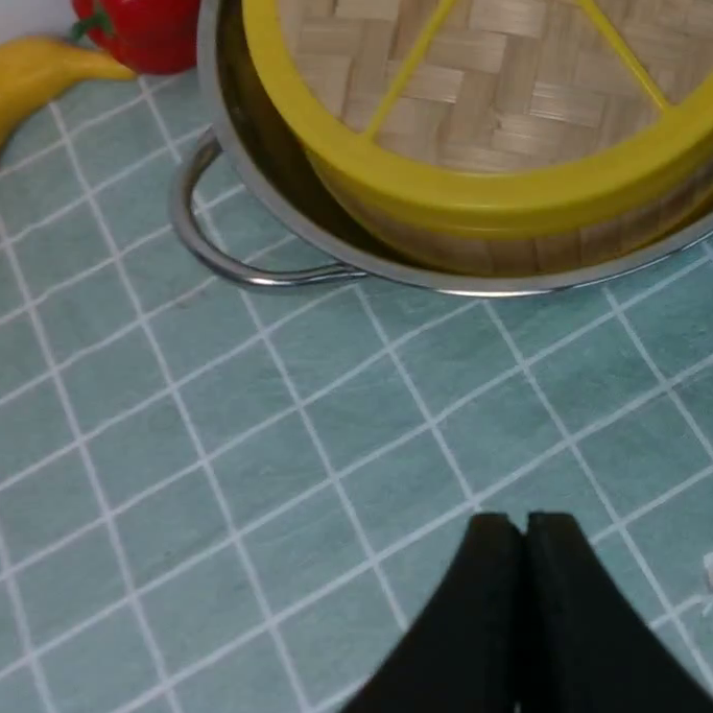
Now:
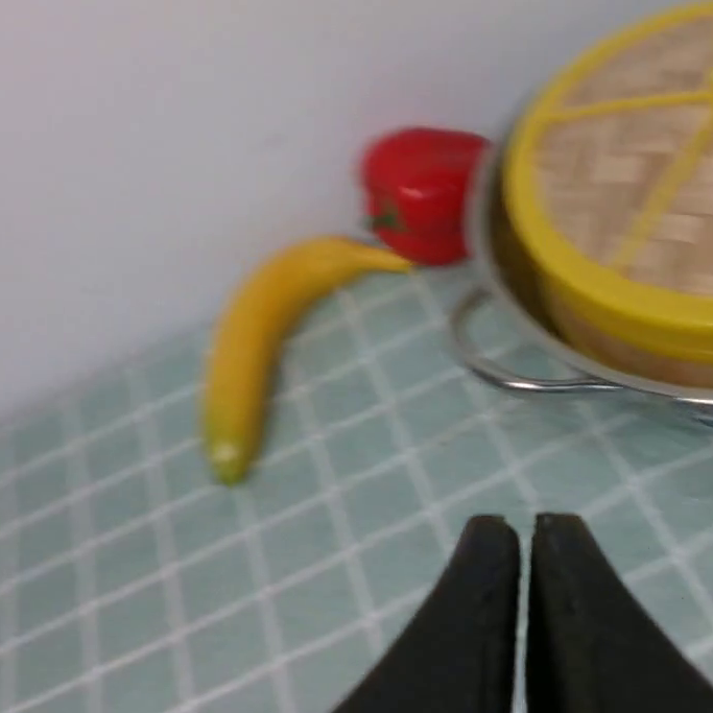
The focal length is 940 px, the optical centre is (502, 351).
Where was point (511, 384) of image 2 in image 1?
[248, 280]
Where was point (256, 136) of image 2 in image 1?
out of view
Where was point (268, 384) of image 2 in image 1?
out of view
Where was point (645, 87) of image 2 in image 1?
out of view
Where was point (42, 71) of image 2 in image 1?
out of view
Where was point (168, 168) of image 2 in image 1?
out of view
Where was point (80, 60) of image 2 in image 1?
out of view
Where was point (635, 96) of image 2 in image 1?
out of view
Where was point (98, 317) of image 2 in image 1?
out of view
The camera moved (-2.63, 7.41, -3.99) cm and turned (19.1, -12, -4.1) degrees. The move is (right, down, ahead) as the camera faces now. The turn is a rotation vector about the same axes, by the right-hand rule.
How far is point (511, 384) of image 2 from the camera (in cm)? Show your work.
Same point in image 1: (248, 280)
Lens distortion: small
Without the rotation = (248, 280) rotated by (-19.1, 12, 4.1) degrees = (442, 586)
Disparity in y = 586 − 384 = 202 px
Pixels from centre = 586 − 351 = 235 px
Depth = (focal length × move down − pixels from centre × move ahead) ÷ disparity = (940 × 7.41 − 235 × (-3.99)) ÷ 202 = (6965.4 − (-937.65)) ÷ 202 = 7903.05 ÷ 202 = 39.1 cm
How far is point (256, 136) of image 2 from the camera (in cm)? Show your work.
Same point in image 1: out of view, so can't triangulate
Estimated depth ≈ 53.2 cm
